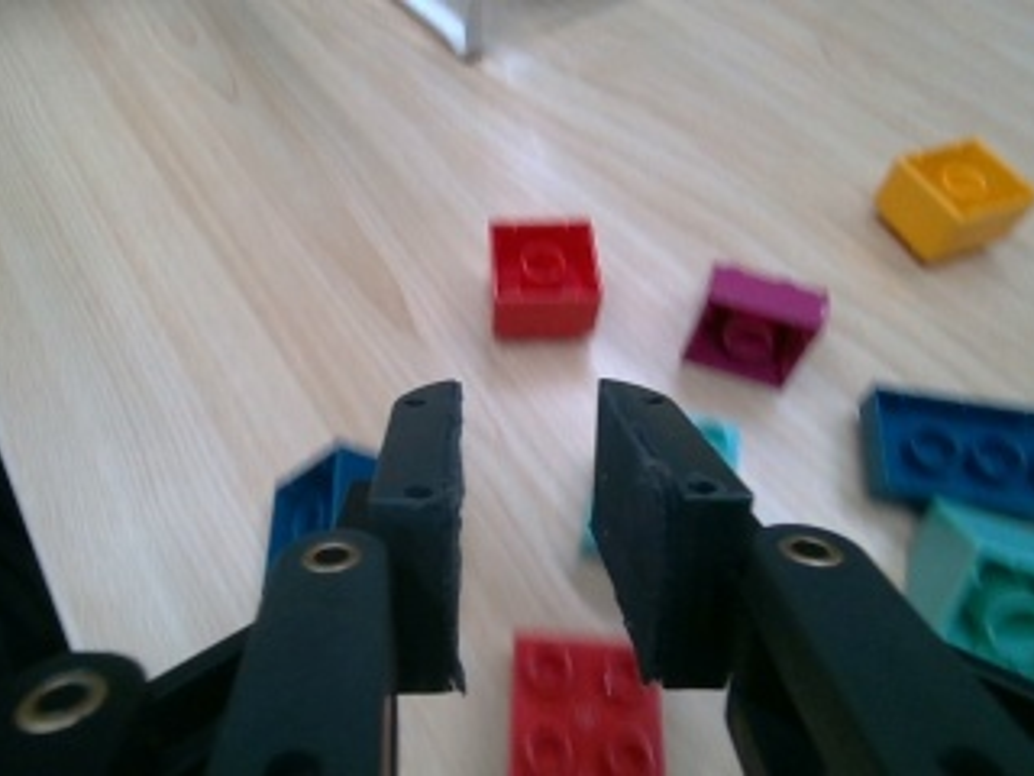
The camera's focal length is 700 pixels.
For the orange hollow plastic block at <954, 198>, the width is 4.0 cm.
Relative to the camera, the orange hollow plastic block at <954, 198> sits at a depth of 22.8 cm.
